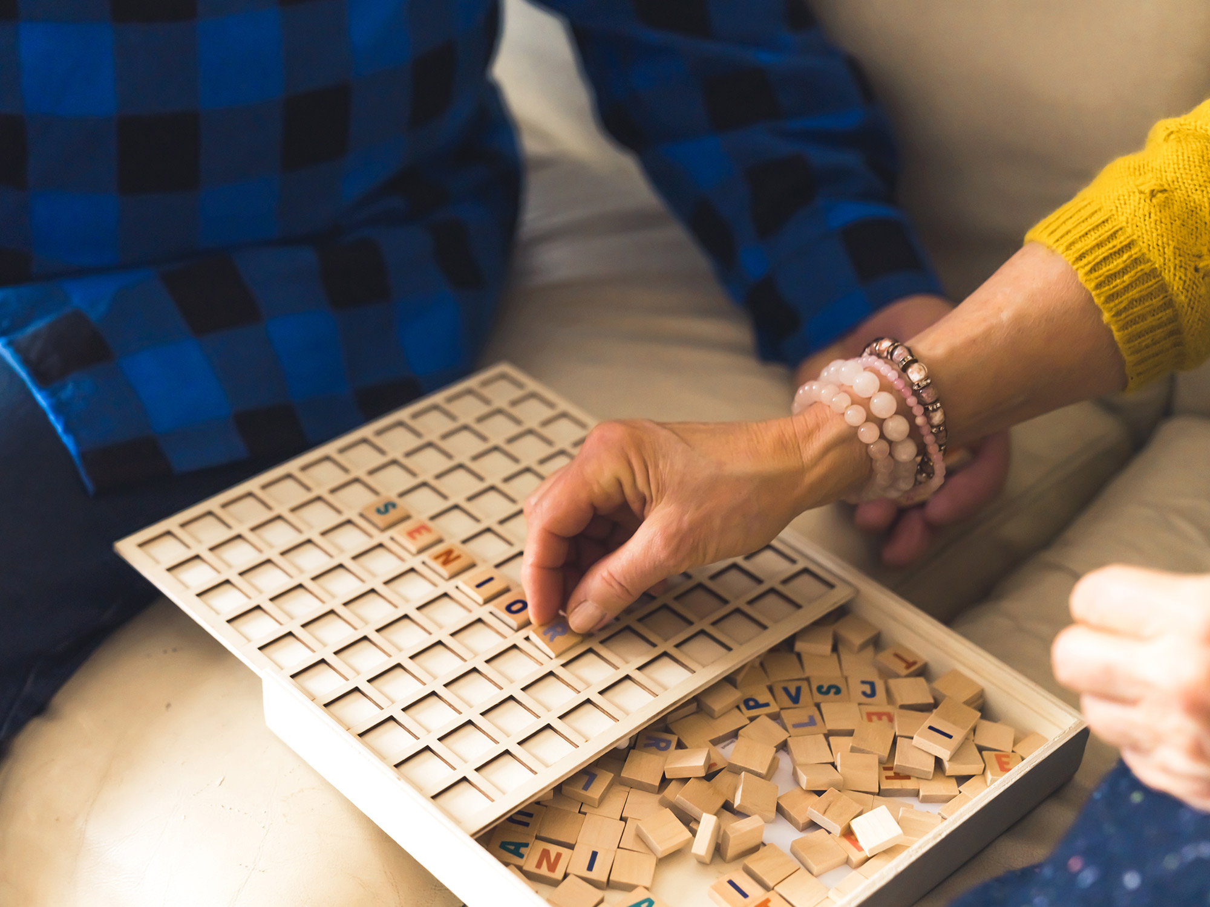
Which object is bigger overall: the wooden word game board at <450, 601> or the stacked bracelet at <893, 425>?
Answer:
the wooden word game board
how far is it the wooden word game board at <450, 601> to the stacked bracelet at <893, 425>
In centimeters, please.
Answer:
roughly 20.6 cm
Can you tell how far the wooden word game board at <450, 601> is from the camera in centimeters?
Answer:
roughly 72.7 cm
